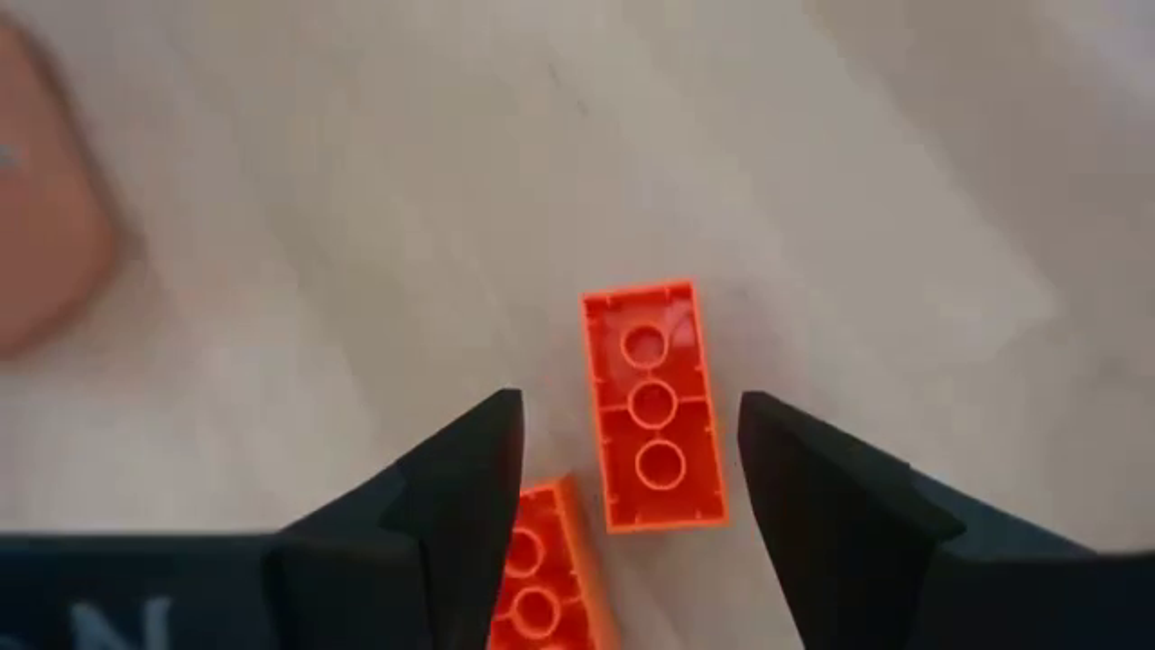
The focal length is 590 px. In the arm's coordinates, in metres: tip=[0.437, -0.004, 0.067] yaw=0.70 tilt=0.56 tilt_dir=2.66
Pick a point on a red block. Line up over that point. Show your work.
Red block: pixel (659, 457)
Where the gripper would land: (654, 419)
Gap right in the image ≈ 0.001 m
Gap up in the image ≈ -0.010 m
Image right, in the arm's axes = (cos(yaw), sin(yaw)) = (cos(0.70), sin(0.70)) = (0.765, 0.644)
Image up, in the arm's axes = (-sin(yaw), cos(yaw)) = (-0.644, 0.765)
Move = gap right × image right + gap up × image up = 0.001 × (0.765, 0.644) + (-0.010) × (-0.644, 0.765) = (0.007, -0.007) m
Target = tip + move = (0.437, -0.004) + (0.007, -0.007) = (0.444, -0.011) m
Length of the move = √(0.007² + (-0.007)²) = 0.010 m
Lined up already (within 0.02 m)? 0.010 < 0.02, so yes
